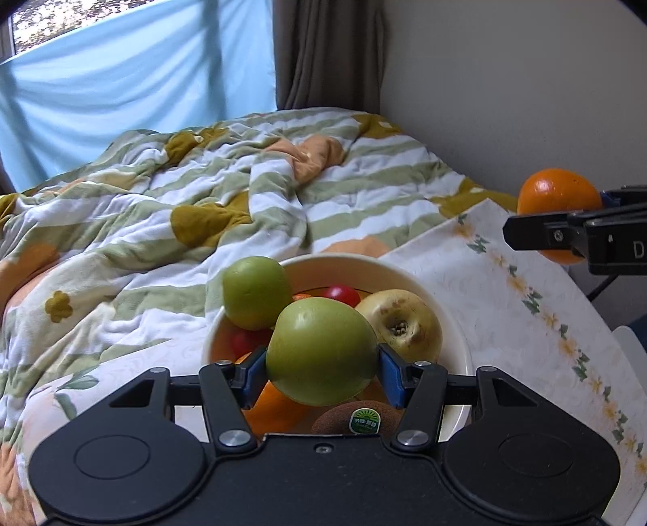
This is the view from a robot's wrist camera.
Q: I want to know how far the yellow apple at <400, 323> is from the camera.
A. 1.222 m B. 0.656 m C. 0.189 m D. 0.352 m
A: C. 0.189 m
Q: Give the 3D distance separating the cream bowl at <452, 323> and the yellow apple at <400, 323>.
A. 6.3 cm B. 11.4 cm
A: A. 6.3 cm
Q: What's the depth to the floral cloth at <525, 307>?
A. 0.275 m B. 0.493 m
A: A. 0.275 m
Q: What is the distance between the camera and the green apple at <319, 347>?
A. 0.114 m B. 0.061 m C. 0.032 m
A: A. 0.114 m
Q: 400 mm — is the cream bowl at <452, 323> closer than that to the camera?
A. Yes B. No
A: A. Yes
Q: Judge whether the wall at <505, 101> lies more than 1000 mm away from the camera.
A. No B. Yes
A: A. No
